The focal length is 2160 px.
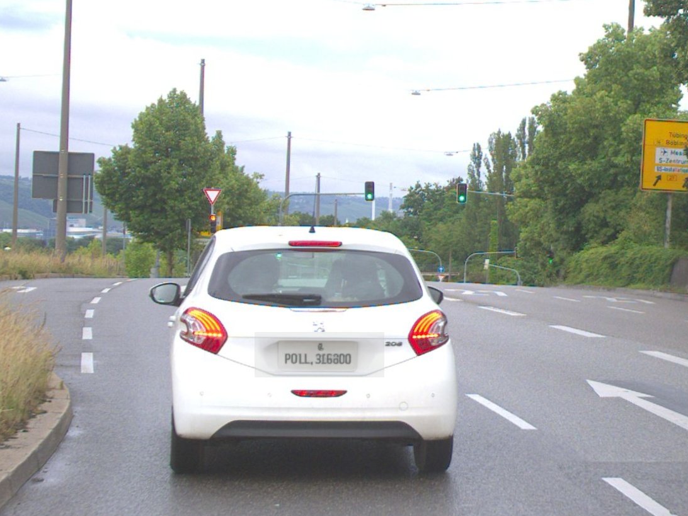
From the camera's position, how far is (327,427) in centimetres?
1175

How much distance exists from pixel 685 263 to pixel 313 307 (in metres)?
43.3

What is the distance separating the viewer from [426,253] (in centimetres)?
1282

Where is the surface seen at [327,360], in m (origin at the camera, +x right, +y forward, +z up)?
(-0.09, 11.82, -0.55)

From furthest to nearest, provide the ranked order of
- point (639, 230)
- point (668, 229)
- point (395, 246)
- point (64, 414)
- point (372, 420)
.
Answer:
point (639, 230), point (668, 229), point (64, 414), point (395, 246), point (372, 420)

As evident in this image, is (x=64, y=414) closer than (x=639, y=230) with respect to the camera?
Yes

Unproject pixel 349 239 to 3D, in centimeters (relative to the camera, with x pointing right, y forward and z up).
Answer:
(4, 1313, 11)

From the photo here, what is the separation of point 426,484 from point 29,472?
7.58 ft

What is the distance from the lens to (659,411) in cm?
1780

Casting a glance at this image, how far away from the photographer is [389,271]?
475 inches

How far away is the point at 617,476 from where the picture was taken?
13.2 meters

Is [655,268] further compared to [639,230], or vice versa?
[639,230]

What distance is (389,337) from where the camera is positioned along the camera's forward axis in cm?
1191

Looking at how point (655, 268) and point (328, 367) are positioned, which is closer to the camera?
point (328, 367)

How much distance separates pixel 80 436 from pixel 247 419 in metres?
3.19

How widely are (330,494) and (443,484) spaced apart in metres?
0.67

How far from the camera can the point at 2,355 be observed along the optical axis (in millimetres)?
14721

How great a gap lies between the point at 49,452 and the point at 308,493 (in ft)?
5.70

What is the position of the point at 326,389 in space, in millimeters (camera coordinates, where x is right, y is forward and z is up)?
(-93, 11807, -715)

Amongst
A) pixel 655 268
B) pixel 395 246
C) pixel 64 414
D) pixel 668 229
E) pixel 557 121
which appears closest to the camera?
pixel 395 246

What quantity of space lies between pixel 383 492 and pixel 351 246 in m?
1.42

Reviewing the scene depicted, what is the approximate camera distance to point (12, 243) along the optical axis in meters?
61.7

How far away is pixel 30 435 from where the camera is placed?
13831 mm
